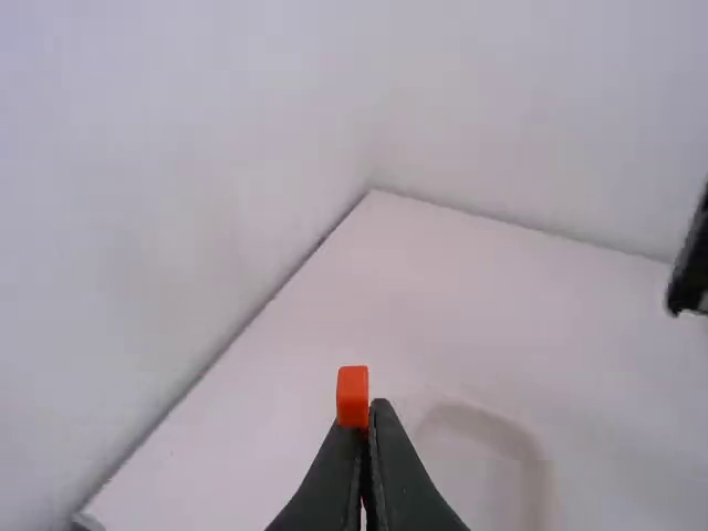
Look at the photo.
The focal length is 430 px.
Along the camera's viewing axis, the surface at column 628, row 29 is 0.677 m out.
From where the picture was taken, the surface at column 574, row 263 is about 0.802 m away.
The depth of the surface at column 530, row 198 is 0.875 m.
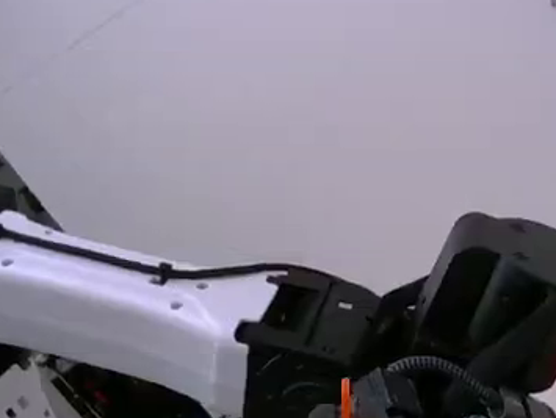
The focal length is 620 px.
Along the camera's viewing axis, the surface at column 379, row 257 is 0.891 m out.
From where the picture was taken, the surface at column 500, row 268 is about 0.247 m away.
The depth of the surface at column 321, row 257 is 0.897 m.
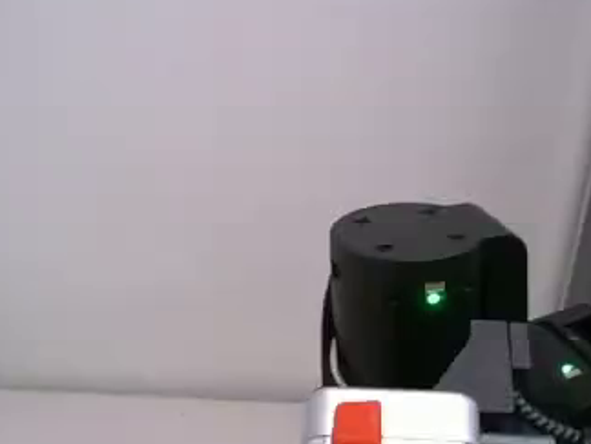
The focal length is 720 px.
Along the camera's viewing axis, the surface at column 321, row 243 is 0.938 m out.
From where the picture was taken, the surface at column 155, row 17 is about 0.857 m away.
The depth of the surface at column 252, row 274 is 0.956 m.
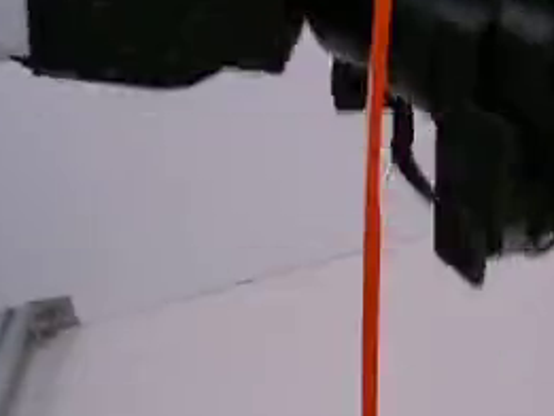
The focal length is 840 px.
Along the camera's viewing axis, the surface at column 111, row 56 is 0.241 m out.
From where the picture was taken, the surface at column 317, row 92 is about 0.841 m away.
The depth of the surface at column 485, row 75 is 0.160 m.
